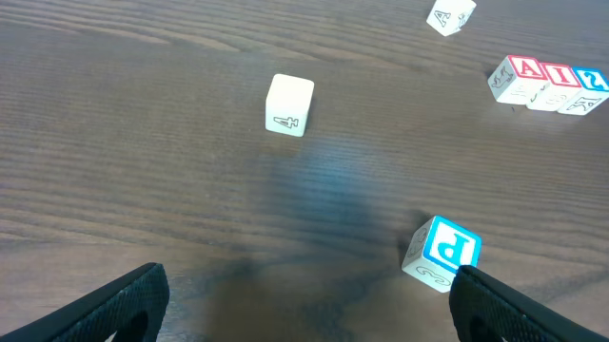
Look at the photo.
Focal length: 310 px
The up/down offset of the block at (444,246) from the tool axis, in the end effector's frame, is 0.041 m down.
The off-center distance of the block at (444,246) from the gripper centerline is 0.078 m right.
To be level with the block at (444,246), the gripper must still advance 0.065 m.
